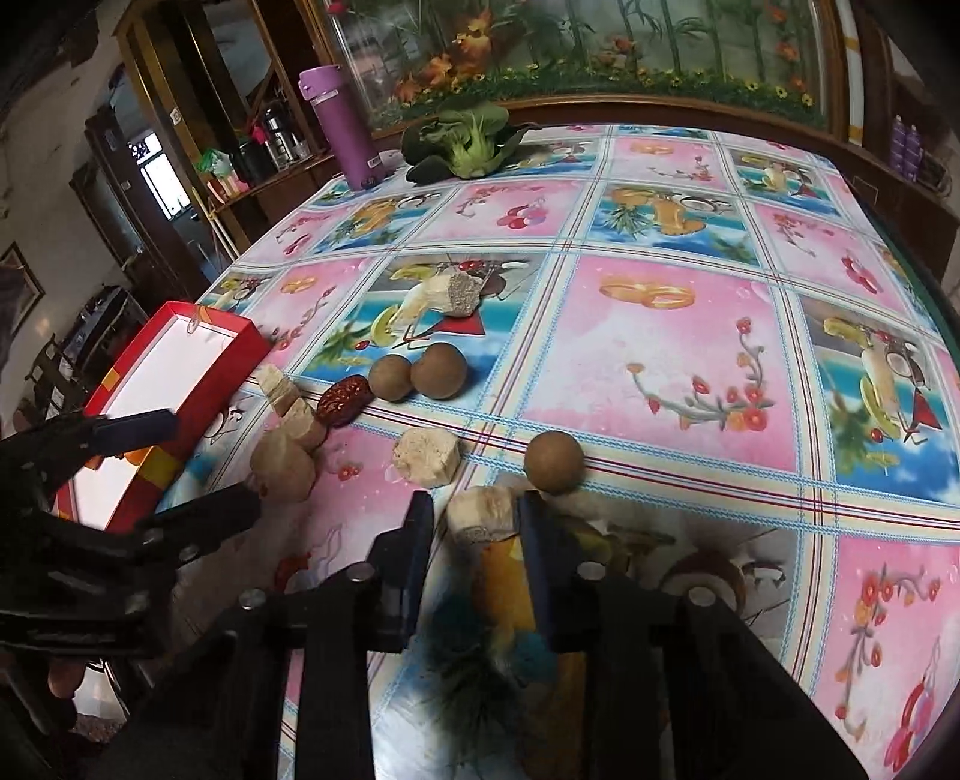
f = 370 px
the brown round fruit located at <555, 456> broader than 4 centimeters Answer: no
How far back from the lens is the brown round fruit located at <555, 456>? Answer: ~11.5 centimeters
